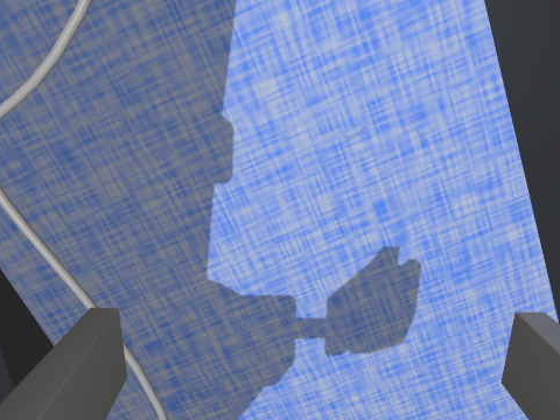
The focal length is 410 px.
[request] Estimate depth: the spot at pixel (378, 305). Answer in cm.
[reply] 20.4
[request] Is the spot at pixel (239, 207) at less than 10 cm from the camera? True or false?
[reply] False
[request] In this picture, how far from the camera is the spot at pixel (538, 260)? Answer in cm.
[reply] 20.1
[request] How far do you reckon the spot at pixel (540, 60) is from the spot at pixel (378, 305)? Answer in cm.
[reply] 12.9
